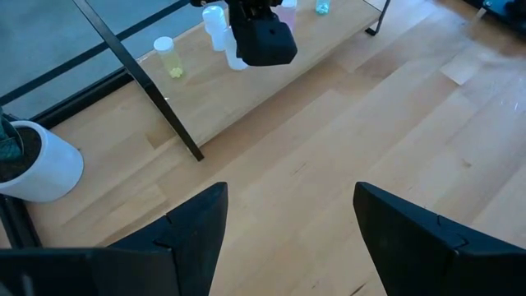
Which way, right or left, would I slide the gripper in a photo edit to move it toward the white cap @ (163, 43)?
left
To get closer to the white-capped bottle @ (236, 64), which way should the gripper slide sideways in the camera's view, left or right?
left
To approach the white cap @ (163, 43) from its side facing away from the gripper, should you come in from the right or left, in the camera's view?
left
